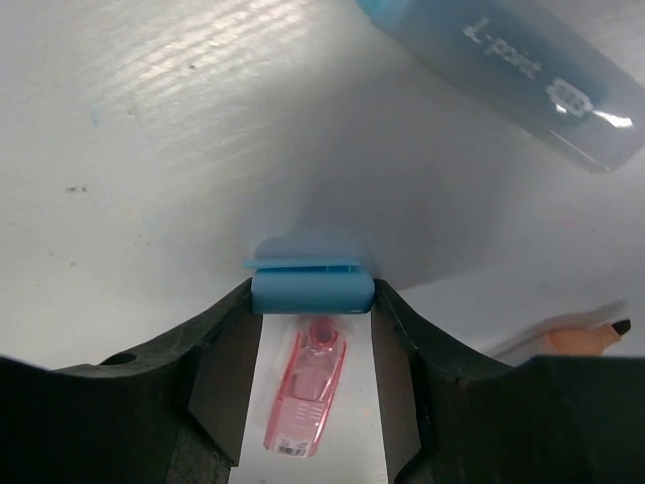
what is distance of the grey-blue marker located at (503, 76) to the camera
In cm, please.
9.7 centimeters
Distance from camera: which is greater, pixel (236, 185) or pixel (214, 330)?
pixel (236, 185)
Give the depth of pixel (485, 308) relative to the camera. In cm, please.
15.2 centimeters
